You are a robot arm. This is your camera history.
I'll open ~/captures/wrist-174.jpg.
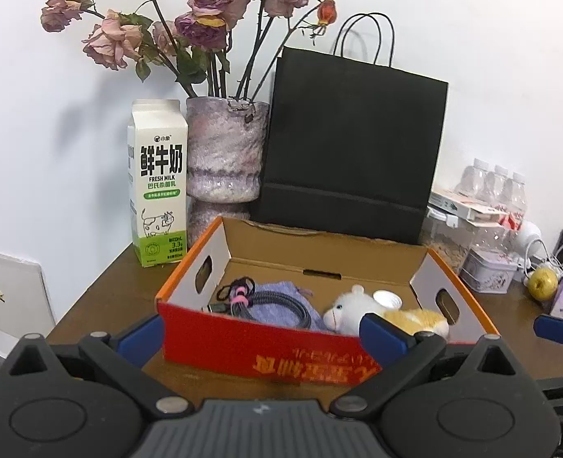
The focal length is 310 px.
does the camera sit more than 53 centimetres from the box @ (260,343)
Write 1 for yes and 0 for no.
0
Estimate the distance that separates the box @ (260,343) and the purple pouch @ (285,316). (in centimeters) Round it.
11
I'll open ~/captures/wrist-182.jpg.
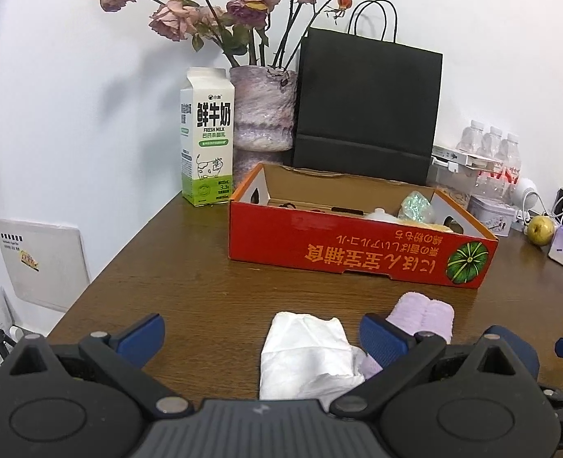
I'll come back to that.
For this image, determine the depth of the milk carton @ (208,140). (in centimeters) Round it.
47
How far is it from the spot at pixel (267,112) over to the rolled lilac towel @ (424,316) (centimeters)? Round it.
40
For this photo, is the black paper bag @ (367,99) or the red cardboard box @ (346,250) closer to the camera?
red cardboard box
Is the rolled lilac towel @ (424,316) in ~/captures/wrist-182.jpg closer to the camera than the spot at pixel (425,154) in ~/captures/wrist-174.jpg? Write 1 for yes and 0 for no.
1
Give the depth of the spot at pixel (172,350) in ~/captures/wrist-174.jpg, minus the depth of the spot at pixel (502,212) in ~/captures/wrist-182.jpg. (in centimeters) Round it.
-28
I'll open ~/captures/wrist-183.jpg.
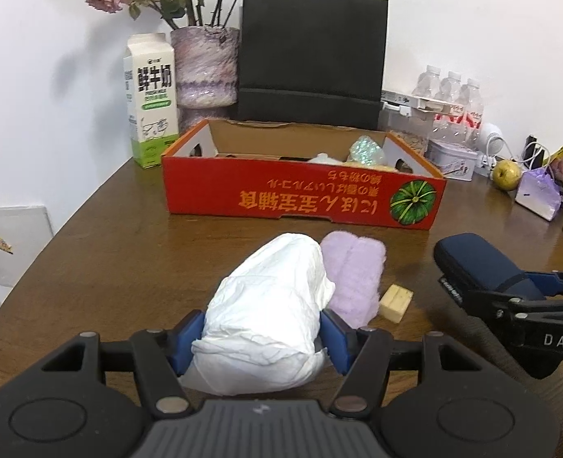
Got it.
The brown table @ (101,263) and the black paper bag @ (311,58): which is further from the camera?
black paper bag
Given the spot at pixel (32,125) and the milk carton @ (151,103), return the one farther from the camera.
spot at pixel (32,125)
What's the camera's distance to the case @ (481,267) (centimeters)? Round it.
20
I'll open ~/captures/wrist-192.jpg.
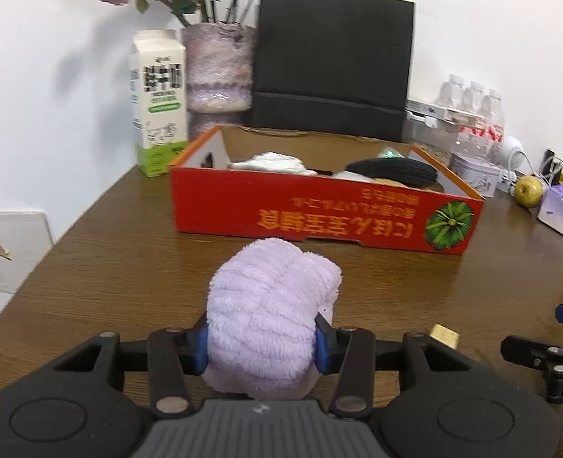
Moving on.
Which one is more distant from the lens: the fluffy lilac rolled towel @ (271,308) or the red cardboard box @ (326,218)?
red cardboard box
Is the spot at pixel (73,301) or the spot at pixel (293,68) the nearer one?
spot at pixel (73,301)
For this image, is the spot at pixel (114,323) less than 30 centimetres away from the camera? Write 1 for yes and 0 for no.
1
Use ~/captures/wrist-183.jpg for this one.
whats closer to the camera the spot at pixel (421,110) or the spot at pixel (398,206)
spot at pixel (398,206)
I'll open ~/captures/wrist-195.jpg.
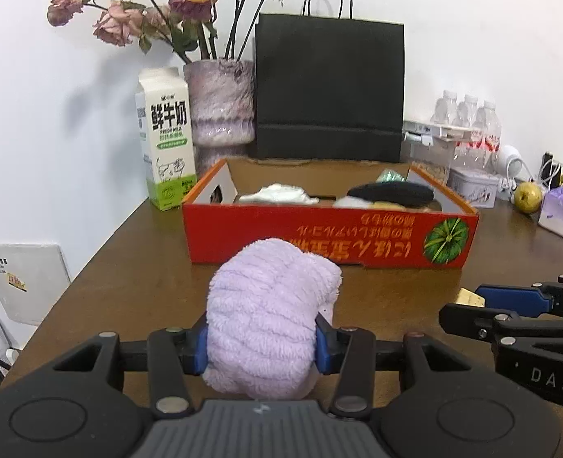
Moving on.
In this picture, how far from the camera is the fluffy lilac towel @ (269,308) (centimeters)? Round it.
12
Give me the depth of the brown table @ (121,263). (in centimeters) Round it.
33
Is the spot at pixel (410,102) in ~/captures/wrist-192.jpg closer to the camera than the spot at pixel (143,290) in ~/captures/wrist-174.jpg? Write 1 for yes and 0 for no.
0
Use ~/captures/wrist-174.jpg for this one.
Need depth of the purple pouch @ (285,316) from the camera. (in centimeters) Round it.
34
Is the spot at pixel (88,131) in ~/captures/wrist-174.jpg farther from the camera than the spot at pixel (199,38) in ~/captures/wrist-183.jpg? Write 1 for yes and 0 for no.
1
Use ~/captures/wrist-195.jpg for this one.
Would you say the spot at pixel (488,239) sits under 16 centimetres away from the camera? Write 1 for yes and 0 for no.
0
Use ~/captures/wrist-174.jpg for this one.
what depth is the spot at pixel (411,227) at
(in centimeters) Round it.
44
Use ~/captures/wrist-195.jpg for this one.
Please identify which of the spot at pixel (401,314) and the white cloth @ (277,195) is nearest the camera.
spot at pixel (401,314)
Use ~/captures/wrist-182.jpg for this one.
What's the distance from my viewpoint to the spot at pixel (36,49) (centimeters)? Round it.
51
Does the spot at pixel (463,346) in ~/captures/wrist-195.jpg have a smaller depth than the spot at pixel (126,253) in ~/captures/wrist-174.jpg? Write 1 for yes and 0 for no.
1
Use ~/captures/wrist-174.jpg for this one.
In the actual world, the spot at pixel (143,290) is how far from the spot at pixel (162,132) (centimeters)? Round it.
20
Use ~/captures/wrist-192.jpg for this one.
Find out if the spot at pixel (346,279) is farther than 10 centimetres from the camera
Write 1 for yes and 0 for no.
1
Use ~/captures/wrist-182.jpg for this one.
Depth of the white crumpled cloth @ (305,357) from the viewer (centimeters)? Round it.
20
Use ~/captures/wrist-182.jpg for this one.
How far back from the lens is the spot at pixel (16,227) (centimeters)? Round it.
70
